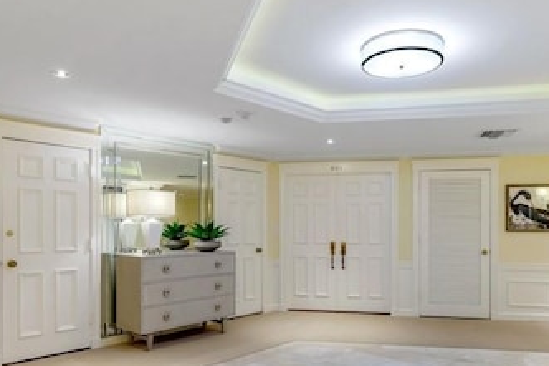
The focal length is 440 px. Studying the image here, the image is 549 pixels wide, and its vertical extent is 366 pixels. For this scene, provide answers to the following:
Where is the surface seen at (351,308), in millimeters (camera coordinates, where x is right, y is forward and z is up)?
(1122, 6194, -1831)

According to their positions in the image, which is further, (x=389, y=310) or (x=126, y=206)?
(x=389, y=310)

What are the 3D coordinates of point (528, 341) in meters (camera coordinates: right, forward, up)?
(2.71, 4.40, -1.70)

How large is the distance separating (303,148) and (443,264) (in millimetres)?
2518

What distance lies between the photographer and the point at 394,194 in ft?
20.3

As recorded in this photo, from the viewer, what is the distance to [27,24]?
2.50 metres

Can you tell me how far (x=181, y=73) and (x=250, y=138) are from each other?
2084 mm

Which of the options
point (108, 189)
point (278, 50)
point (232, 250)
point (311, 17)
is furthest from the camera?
point (232, 250)

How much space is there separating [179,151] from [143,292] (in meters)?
1.76

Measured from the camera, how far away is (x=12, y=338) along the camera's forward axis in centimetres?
404

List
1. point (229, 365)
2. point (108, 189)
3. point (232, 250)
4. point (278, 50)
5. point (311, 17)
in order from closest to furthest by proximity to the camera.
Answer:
point (311, 17) < point (278, 50) < point (229, 365) < point (108, 189) < point (232, 250)

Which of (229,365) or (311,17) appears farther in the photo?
(229,365)

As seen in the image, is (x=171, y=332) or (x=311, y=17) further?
(x=171, y=332)

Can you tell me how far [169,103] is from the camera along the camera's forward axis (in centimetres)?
387

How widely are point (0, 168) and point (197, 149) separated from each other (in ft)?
6.85

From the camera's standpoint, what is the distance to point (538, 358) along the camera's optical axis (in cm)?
381

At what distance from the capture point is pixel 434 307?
588 centimetres

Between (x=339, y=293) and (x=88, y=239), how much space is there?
136 inches

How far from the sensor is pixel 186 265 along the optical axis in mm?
4793

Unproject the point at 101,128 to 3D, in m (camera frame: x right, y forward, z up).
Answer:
(-1.71, 4.66, 0.52)

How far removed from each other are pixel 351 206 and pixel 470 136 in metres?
2.00

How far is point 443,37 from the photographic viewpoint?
2.88 m

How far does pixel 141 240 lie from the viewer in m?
4.94
